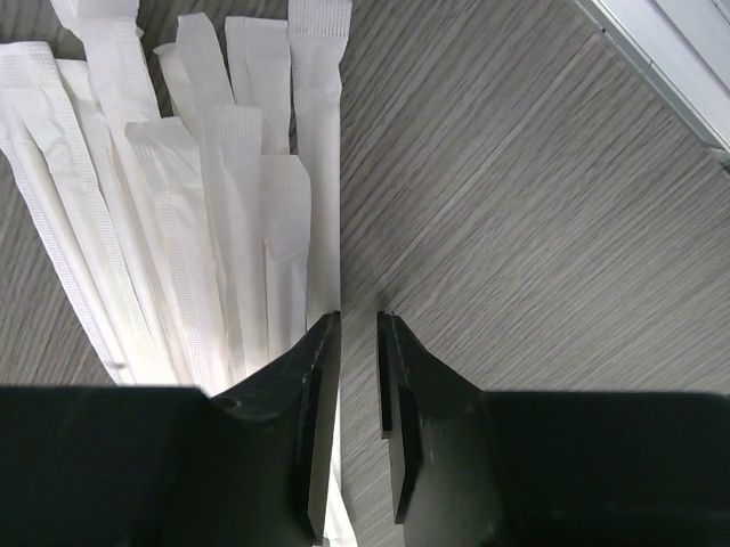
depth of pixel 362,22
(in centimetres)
10.7 centimetres
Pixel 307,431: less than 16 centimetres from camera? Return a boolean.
True
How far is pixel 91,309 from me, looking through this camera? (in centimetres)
14.5 centimetres
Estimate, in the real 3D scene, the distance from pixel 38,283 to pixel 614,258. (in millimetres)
190 millimetres
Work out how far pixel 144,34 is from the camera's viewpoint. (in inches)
4.2 inches
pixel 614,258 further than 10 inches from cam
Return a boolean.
False
